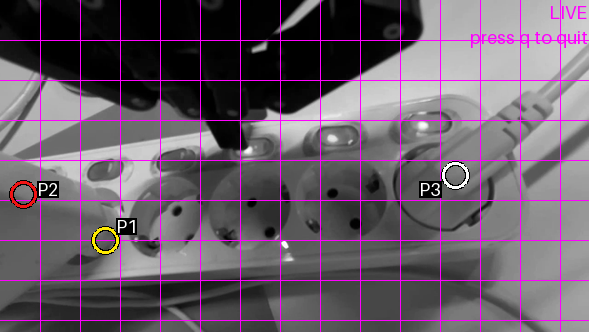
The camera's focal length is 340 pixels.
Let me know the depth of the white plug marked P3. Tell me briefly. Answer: Estimated at 12.2 centimeters.
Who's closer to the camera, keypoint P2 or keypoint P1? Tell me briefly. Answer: It's keypoint P2.
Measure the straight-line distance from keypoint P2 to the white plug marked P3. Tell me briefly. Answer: The distance is about 15.7 centimeters.
